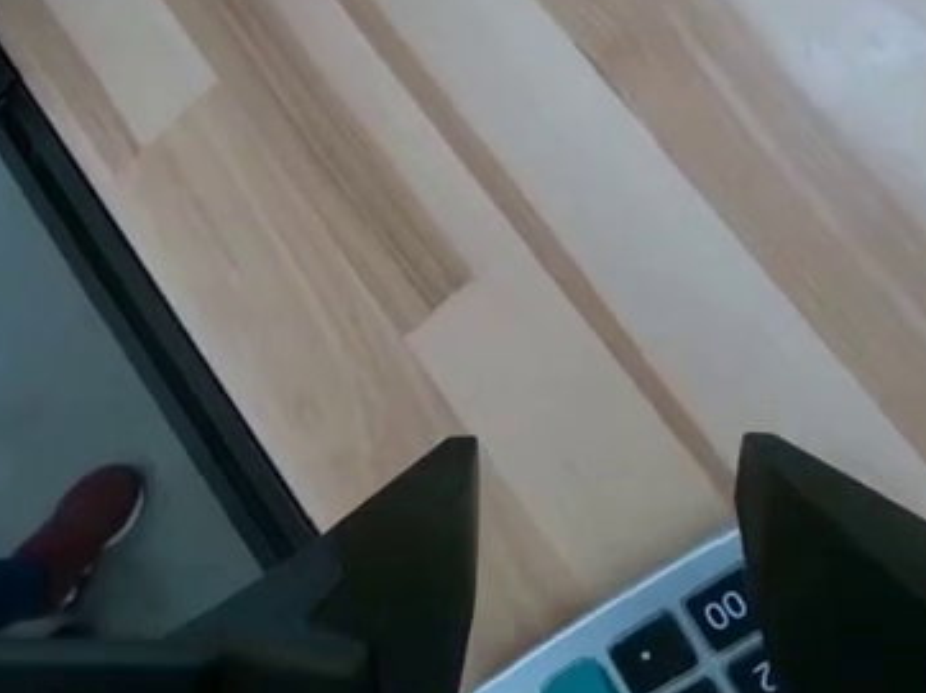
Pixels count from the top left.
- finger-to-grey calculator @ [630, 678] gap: 11.2 cm
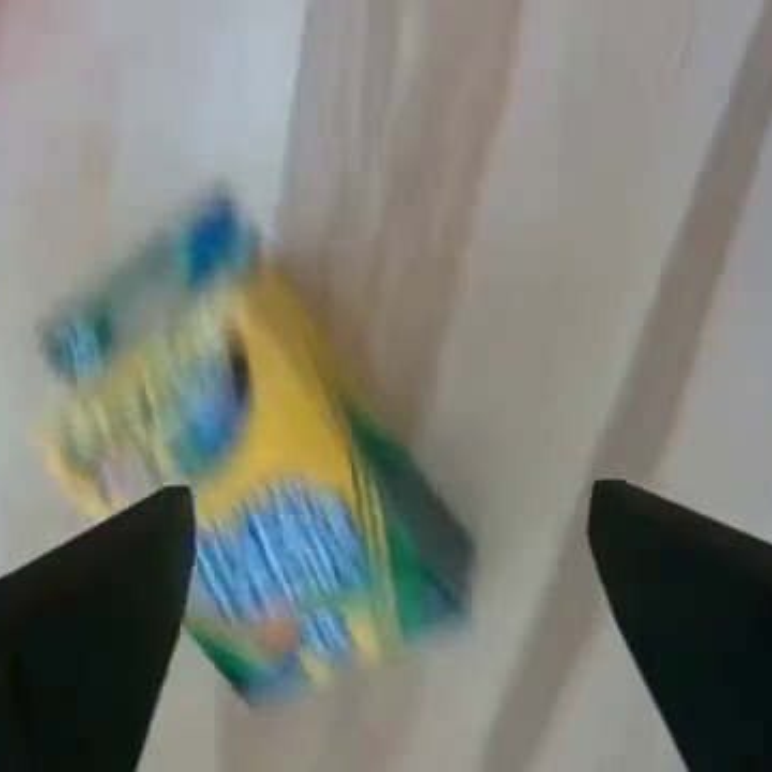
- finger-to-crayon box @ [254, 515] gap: 5.6 cm
